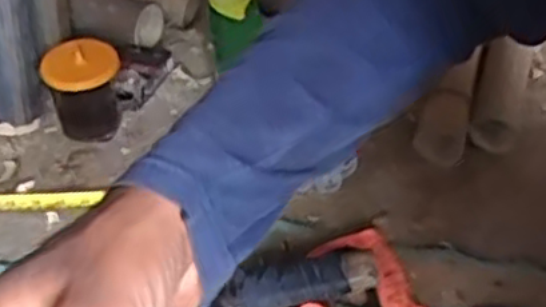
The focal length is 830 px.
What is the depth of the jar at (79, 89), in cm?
89.4
